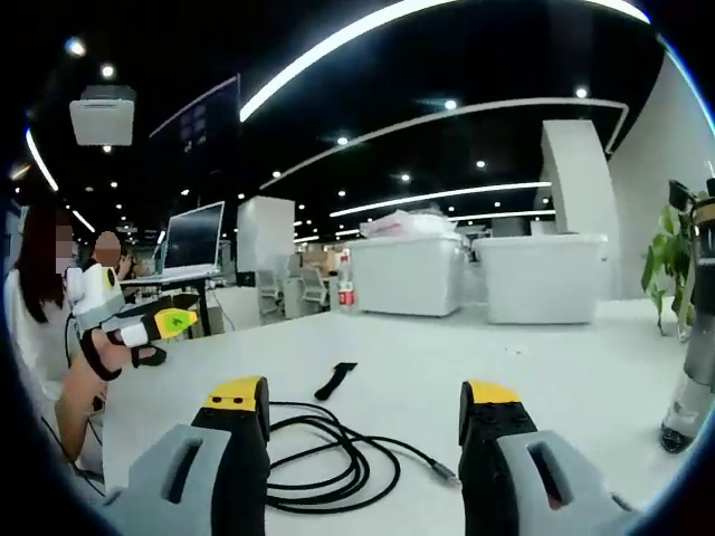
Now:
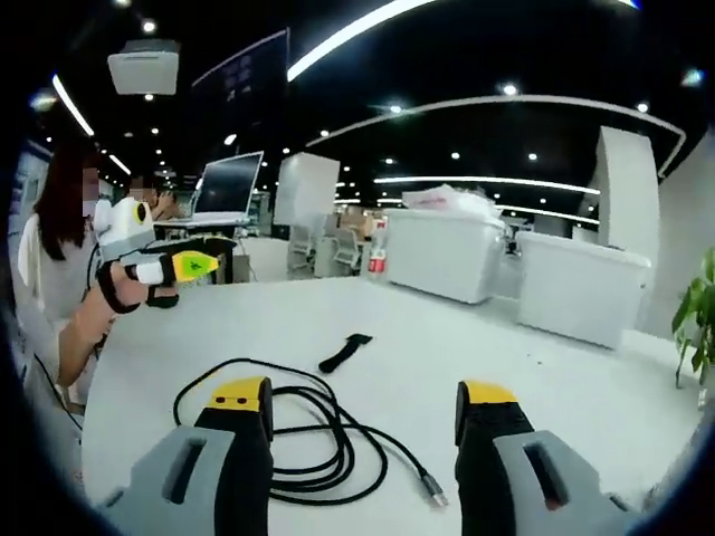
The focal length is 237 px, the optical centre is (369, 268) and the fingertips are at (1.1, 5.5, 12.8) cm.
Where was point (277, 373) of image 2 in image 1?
[277, 408]
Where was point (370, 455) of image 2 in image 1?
[381, 460]
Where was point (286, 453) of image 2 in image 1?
[306, 473]
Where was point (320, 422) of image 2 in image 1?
[329, 442]
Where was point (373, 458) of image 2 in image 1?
[385, 462]
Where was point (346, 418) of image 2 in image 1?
[352, 434]
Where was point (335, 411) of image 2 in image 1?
[340, 430]
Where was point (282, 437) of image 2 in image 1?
[297, 460]
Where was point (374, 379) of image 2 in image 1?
[368, 397]
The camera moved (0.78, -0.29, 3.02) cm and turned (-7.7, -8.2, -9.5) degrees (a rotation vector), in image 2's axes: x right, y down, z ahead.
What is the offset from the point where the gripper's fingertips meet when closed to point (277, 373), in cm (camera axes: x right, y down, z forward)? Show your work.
Match in image 1: (277, 408)
Lens distortion: too large to triangulate
Depth by eye: about 24.5 cm
Right of the camera: about -10.8 cm
Down from the camera: about 12.4 cm
From the fingertips = (right, down, depth) - fingertips = (-10.8, 12.4, 24.5) - (1.1, 5.5, 12.8) = (-11.9, 6.9, 11.7) cm
Would closing now pinch that exact spot? no
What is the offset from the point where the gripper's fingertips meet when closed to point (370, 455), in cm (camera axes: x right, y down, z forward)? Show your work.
Match in image 1: (381, 460)
Lens distortion: too large to triangulate
Depth by eye: about 14.9 cm
Right of the camera: about 0.1 cm
Down from the camera: about 15.3 cm
From the fingertips = (right, down, depth) - fingertips = (0.1, 15.3, 14.9) - (1.1, 5.5, 12.8) = (-1.0, 9.8, 2.1) cm
Would closing now pinch that exact spot? no
